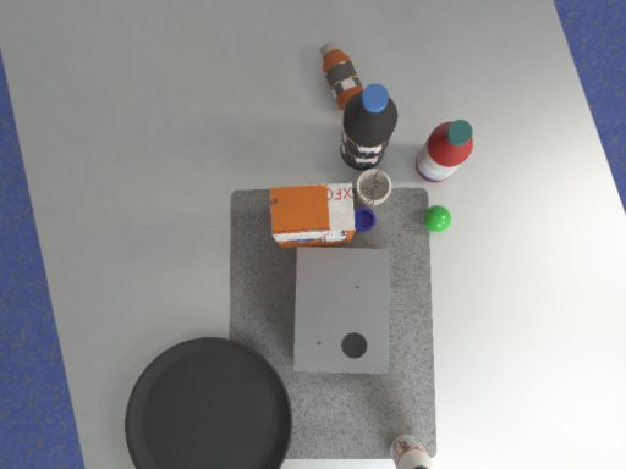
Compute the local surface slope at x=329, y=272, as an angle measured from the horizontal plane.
0 degrees

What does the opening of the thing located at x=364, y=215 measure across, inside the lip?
27 mm

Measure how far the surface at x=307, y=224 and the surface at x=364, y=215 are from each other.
183 mm

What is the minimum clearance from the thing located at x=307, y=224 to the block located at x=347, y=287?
5 mm

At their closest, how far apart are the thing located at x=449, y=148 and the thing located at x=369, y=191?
51 mm

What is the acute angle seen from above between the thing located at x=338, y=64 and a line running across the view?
68 degrees

